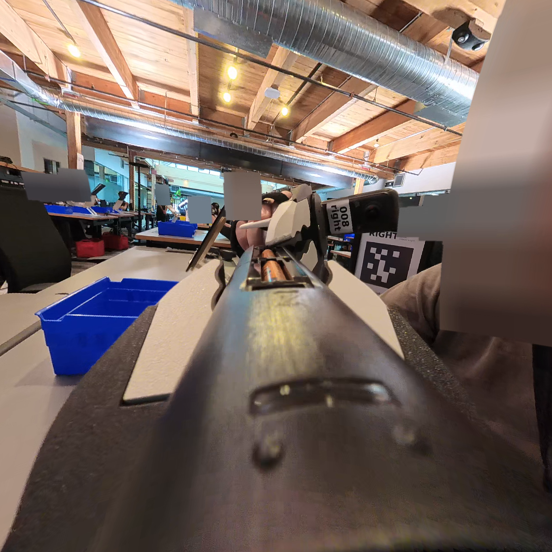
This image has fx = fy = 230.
Measured from the camera, the spot at pixel (24,208) is 1.08 m away.
As far as I can tell, the spot at pixel (204,33) is 2.10 m from the camera.
The distance between the lens and the spot at pixel (90,77) is 4.63 m.
